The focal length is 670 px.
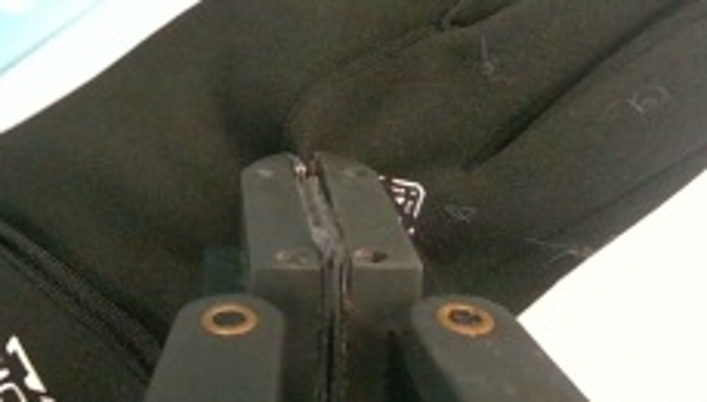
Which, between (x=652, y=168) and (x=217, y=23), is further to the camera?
(x=217, y=23)

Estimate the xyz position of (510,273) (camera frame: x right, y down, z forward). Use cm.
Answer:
(2.7, 1.2, 12.3)

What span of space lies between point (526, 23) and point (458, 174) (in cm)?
3.6

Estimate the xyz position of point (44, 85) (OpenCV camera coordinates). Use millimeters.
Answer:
(-73, -27, 149)

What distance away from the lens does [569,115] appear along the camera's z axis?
131mm

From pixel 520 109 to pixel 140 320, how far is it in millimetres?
83

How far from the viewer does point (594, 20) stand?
0.140m

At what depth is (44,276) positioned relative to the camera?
0.121 metres

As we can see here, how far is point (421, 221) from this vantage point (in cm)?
12.5

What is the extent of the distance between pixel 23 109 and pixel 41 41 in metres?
0.020

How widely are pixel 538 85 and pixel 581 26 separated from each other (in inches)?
0.59

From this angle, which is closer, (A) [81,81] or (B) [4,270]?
(B) [4,270]

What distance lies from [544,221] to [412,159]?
0.026 metres

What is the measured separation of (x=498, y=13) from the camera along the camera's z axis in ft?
0.465

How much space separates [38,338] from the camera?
115mm

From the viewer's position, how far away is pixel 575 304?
12.6cm

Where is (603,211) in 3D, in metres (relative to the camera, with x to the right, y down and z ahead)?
(0.043, 0.002, 0.127)

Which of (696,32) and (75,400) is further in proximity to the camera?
(696,32)

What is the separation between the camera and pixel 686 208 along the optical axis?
127mm

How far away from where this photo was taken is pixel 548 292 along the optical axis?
0.121m
